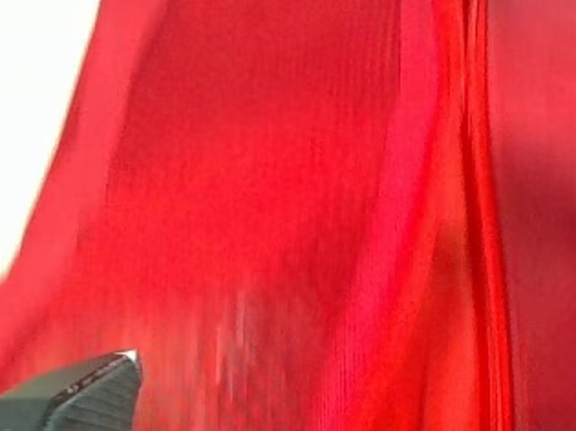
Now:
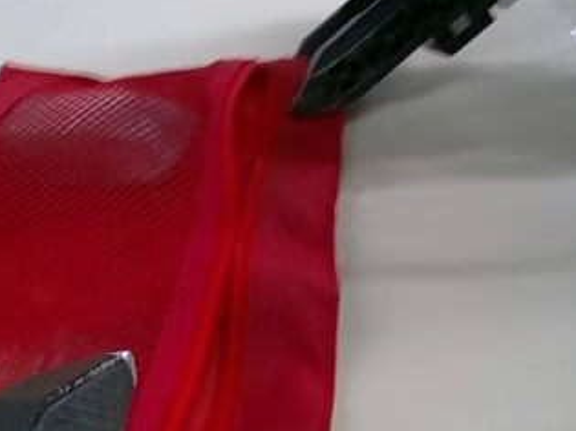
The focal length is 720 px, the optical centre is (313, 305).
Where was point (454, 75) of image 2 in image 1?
out of view
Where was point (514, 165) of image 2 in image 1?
out of view
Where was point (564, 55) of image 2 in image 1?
out of view
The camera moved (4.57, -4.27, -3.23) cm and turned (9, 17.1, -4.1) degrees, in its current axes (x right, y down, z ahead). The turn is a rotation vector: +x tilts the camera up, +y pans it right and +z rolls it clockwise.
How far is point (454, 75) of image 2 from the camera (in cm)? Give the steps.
In image 1: out of view, so can't triangulate
Depth ≈ 35.1 cm
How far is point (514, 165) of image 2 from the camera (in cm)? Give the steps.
In image 1: out of view, so can't triangulate
Depth ≈ 29.8 cm
